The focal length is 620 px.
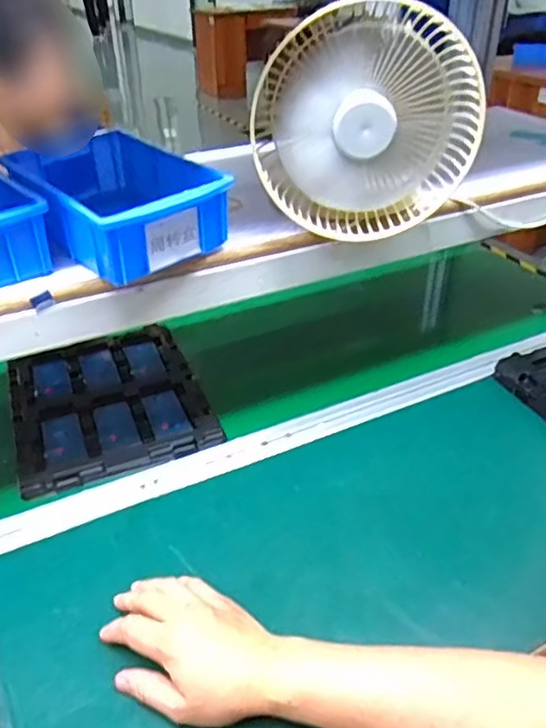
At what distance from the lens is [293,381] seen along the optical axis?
4.042 ft

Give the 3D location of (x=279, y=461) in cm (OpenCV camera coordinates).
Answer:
(0.7, 10.5, 67.3)

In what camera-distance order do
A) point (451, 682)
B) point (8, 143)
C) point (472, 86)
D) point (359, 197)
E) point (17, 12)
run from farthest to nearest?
point (8, 143)
point (17, 12)
point (359, 197)
point (472, 86)
point (451, 682)

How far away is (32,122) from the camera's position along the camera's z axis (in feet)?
3.735

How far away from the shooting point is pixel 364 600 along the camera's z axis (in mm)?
532

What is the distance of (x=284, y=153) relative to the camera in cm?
56.2

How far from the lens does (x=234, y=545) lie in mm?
579

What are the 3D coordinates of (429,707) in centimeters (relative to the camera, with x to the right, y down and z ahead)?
(10.0, 22.1, 39.9)

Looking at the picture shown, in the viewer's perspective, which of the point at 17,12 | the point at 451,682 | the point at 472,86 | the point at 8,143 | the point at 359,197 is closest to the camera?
the point at 451,682

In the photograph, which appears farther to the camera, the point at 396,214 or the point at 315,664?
the point at 396,214

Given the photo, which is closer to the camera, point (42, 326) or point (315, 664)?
point (315, 664)

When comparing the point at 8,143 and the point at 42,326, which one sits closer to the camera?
the point at 42,326

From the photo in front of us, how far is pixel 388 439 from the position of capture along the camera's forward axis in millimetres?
691

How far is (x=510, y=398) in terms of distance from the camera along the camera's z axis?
29.42 inches

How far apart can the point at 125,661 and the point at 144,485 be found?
195 millimetres

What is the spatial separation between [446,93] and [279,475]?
399 millimetres

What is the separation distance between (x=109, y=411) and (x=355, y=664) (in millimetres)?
420

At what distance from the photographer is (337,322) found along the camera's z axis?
3.968ft

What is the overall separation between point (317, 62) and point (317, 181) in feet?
0.325

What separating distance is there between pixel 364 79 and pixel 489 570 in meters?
0.451

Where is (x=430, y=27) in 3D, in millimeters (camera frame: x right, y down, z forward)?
(133, -284, 522)

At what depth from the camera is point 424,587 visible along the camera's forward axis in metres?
0.542

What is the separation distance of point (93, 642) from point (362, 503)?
27.6 centimetres
